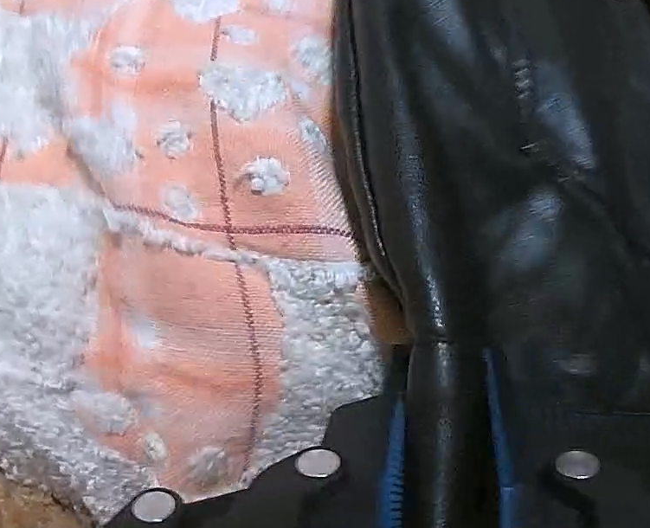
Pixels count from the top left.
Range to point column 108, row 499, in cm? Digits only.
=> 11.1
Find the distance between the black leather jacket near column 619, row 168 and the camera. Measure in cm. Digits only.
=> 15.6
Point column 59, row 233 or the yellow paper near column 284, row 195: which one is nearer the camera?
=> can't see any yellow paper
